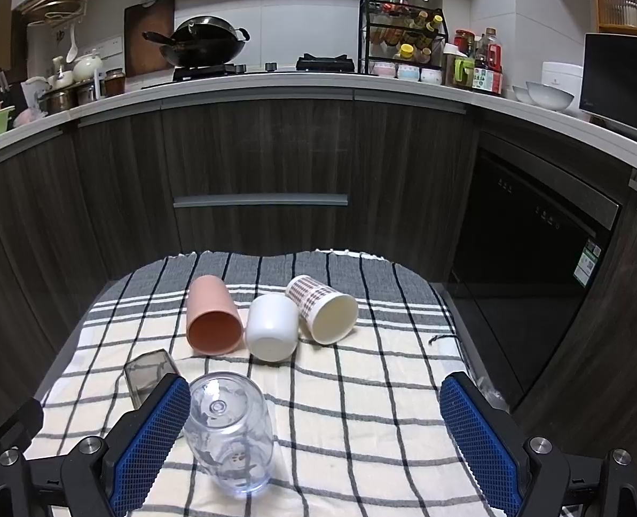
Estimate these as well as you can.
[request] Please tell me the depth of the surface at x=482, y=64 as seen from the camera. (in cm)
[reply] 86.2 cm.
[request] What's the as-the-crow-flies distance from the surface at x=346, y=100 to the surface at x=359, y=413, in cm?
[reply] 85.3 cm.
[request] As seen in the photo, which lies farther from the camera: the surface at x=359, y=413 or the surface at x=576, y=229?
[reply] The surface at x=576, y=229.
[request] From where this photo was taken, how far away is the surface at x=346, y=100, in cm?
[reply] 89.6 cm.
